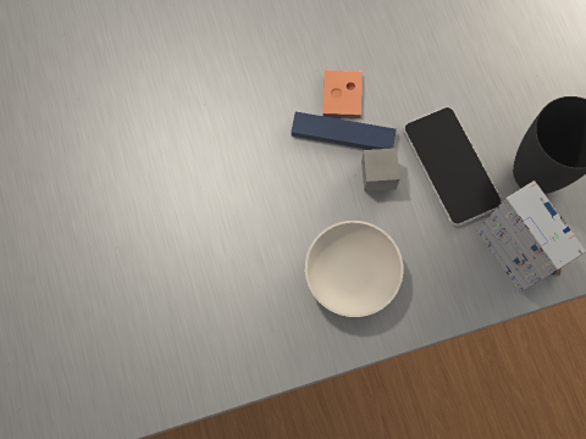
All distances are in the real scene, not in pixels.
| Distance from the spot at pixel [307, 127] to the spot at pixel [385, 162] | 12 centimetres |
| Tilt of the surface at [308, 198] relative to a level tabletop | 0° |
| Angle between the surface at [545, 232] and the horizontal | 0° |
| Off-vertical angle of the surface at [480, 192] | 90° |
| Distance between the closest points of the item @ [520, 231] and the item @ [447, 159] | 1 centimetre |
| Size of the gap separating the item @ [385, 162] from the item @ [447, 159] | 3 centimetres |
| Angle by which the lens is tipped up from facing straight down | 15° |
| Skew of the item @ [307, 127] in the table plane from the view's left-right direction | 11° |
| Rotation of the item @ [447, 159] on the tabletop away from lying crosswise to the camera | 67° |
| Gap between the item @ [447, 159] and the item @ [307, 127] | 1 centimetre |
